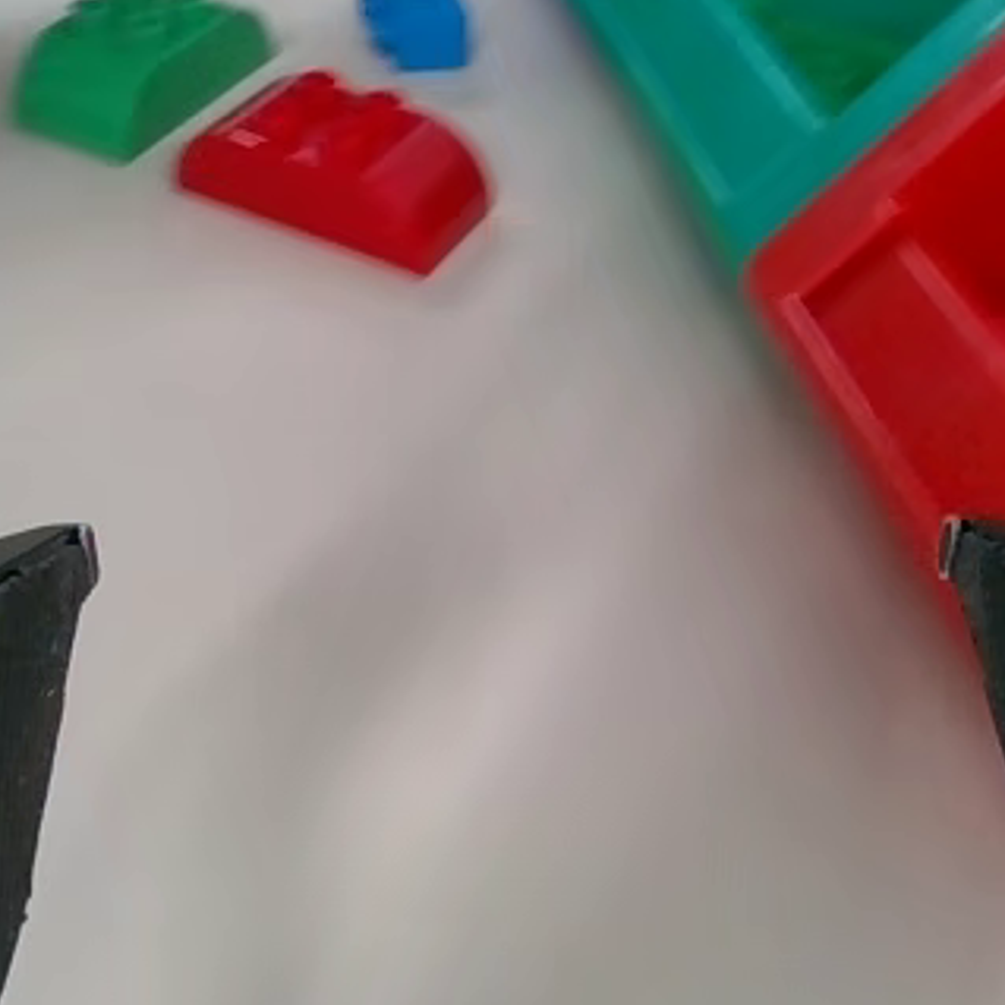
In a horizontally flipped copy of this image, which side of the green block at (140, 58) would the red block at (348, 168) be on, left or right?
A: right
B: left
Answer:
B
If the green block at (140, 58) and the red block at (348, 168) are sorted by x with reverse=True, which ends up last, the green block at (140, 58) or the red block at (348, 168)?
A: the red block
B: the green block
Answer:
B
